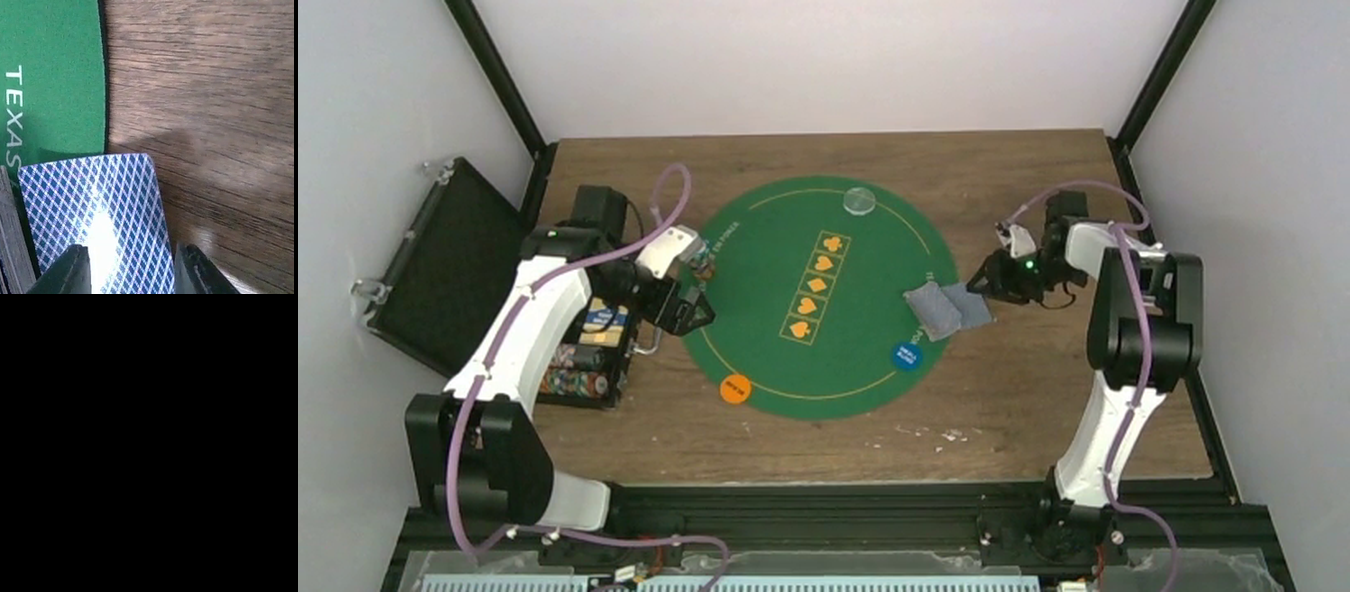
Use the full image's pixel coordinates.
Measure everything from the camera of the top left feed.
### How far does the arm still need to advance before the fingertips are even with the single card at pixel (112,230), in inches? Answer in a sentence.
The approach depth from the fingertips to the single card at pixel (112,230) is about 0.7 inches.

